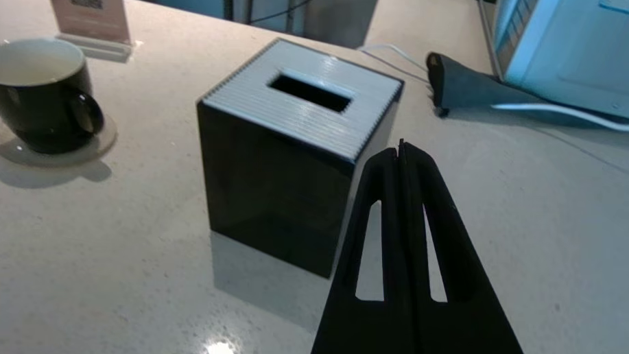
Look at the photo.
Q: The point at (x=457, y=18) — depth, in cm?
A: From the lens, the point at (x=457, y=18) is about 86.8 cm away.
Q: The point at (x=627, y=337) — depth, in cm?
A: From the lens, the point at (x=627, y=337) is about 39.3 cm away.
Q: The point at (x=60, y=256) — depth, in cm?
A: From the lens, the point at (x=60, y=256) is about 40.8 cm away.
Q: The point at (x=180, y=59) — depth, in cm?
A: From the lens, the point at (x=180, y=59) is about 65.2 cm away.
Q: The point at (x=220, y=237) — depth, in cm?
A: From the lens, the point at (x=220, y=237) is about 43.8 cm away.
Q: The point at (x=283, y=221) — depth, in cm?
A: From the lens, the point at (x=283, y=221) is about 38.1 cm away.
Q: Depth to the point at (x=418, y=64), please. In cm, please.
A: In this image, the depth of the point at (x=418, y=64) is roughly 71.8 cm.
Q: Length of the straight line joining the point at (x=60, y=256) and the point at (x=283, y=221), in cm?
A: The estimated distance from the point at (x=283, y=221) to the point at (x=60, y=256) is 19.8 cm.
